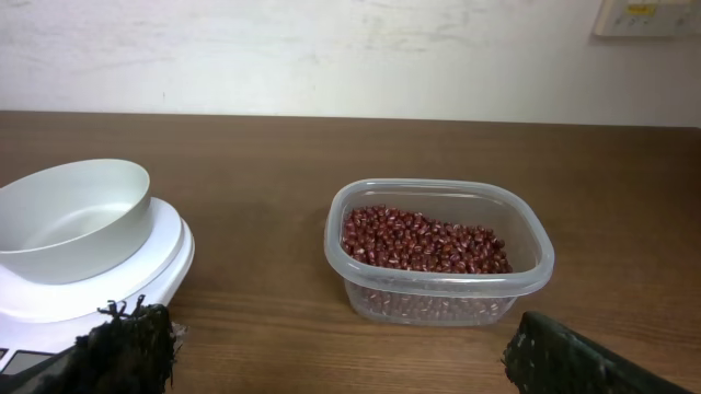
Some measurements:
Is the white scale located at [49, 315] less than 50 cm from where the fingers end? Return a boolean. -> true
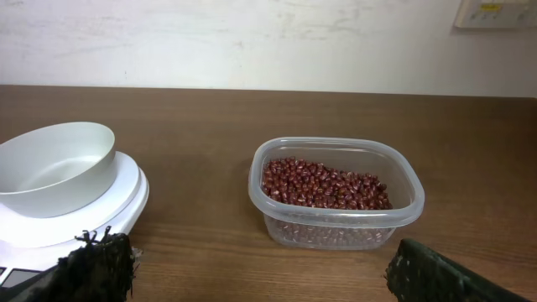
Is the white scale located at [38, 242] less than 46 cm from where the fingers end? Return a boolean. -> true
